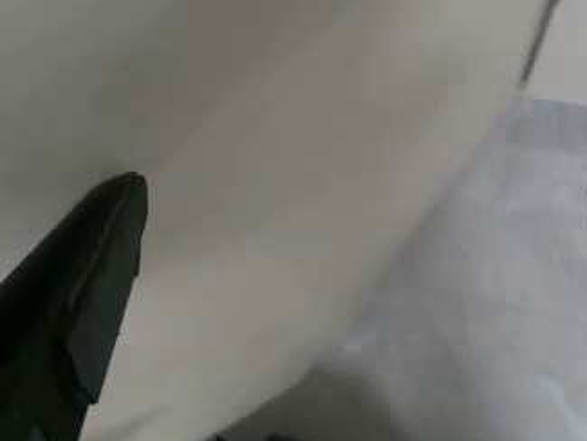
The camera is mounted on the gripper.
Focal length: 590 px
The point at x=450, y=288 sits 28.3 inches from the camera.
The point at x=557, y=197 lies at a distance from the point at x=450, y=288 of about 6.8 inches.
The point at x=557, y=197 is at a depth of 27.8 inches.
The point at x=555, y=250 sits 27.4 inches from the camera.
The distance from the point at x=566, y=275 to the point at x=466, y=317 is 5.0 inches.
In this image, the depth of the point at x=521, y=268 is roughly 27.6 inches.
